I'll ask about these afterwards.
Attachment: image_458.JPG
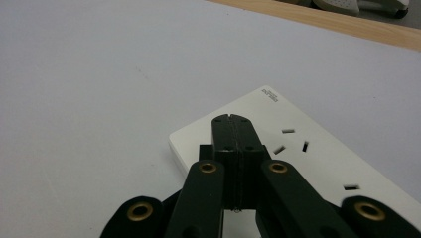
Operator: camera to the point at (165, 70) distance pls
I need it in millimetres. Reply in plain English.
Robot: The scene depth at the point at (165, 70) is 220 millimeters.
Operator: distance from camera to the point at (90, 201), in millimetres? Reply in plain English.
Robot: The point at (90, 201) is at a depth of 136 millimeters.
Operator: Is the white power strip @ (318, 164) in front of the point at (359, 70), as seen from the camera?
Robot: yep
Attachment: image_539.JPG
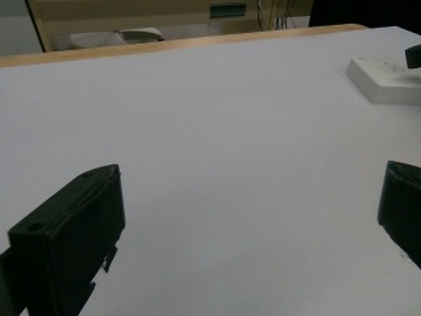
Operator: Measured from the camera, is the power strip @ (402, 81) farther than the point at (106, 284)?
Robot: yep
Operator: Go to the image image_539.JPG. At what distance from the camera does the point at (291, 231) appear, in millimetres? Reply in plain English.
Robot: The distance from the camera to the point at (291, 231) is 197 millimeters.
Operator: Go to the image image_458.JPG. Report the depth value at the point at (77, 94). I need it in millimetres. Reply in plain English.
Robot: From where the picture was taken, the point at (77, 94) is about 204 millimeters away.
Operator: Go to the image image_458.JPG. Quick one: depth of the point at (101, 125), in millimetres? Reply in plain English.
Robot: Looking through the camera, the point at (101, 125) is about 178 millimeters away.
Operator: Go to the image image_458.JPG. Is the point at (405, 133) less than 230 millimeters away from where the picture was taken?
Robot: yep
